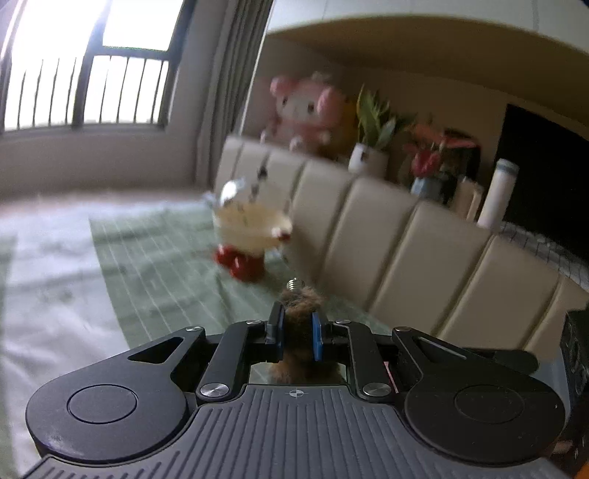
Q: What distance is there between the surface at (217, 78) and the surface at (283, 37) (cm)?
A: 79.1 centimeters
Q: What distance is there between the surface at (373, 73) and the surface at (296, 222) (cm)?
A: 97.5 centimeters
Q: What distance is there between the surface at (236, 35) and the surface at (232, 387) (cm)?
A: 210.3 centimeters
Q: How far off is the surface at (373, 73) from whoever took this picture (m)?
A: 1.197 meters
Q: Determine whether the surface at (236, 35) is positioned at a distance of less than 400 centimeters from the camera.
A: Yes
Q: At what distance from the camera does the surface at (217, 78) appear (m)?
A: 1.608 meters
